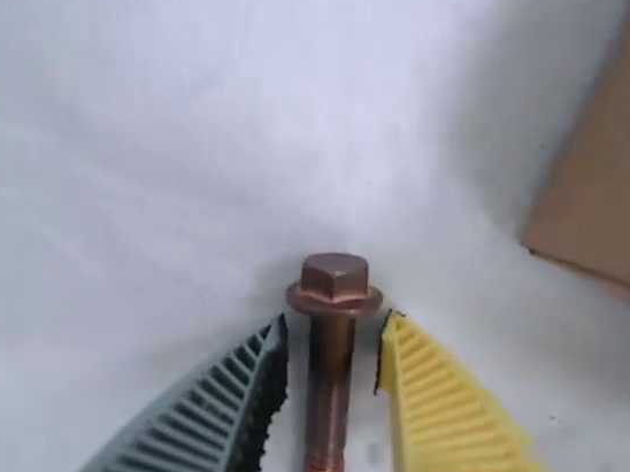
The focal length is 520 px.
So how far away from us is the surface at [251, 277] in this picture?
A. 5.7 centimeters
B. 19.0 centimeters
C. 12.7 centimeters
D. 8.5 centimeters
C.
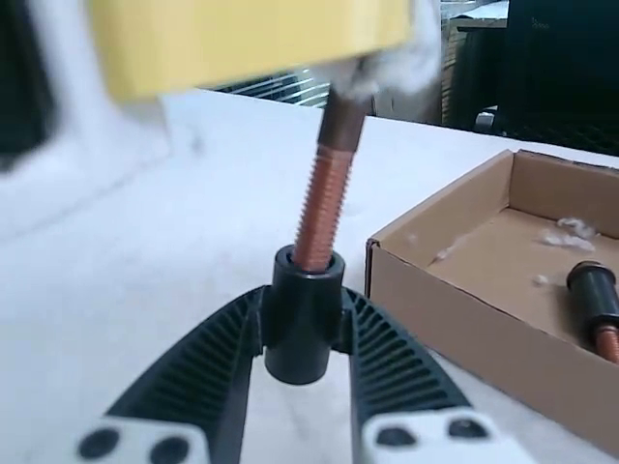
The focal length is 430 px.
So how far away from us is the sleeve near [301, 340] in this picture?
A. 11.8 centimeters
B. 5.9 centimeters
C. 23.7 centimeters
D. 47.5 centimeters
A.
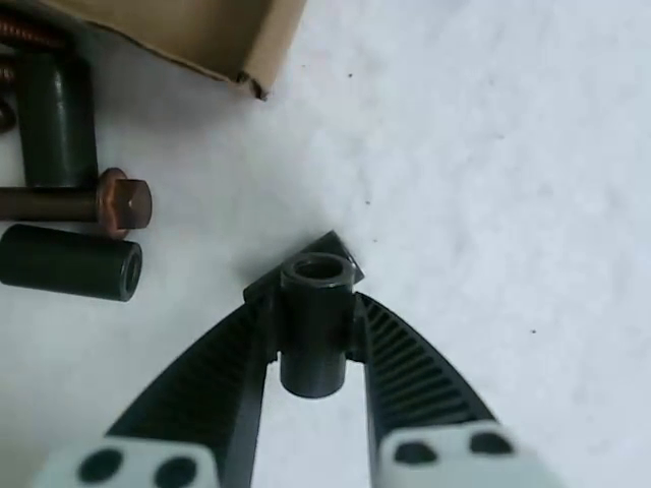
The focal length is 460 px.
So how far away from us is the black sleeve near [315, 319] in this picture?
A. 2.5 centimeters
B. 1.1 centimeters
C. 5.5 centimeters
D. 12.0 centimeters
D.
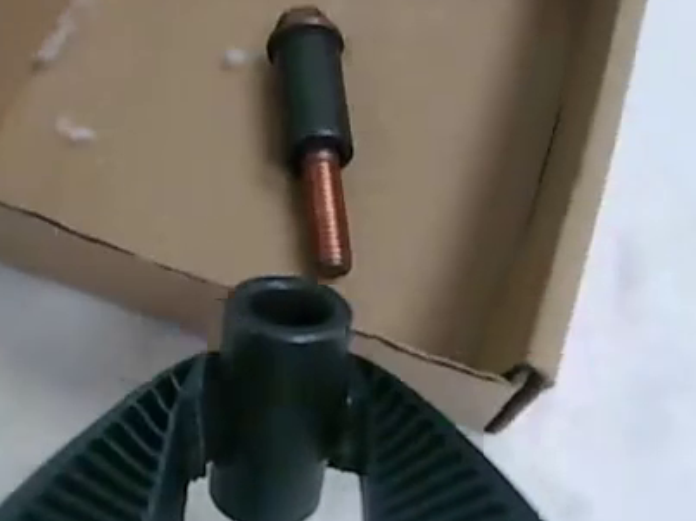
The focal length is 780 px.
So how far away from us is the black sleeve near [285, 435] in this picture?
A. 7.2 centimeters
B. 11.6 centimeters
B.
